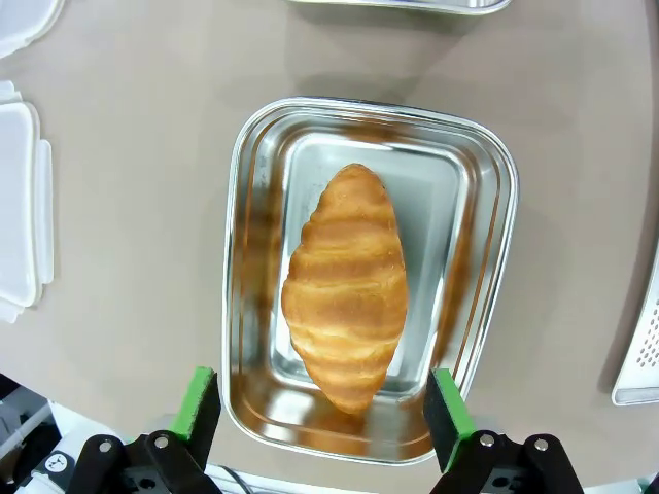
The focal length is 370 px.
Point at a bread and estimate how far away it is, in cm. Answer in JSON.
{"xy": [345, 285], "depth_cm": 18.3}
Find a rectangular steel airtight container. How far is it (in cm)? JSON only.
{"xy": [247, 309], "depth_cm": 20.0}
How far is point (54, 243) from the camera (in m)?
0.255
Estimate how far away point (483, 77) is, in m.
0.179
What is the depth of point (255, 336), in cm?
21.5
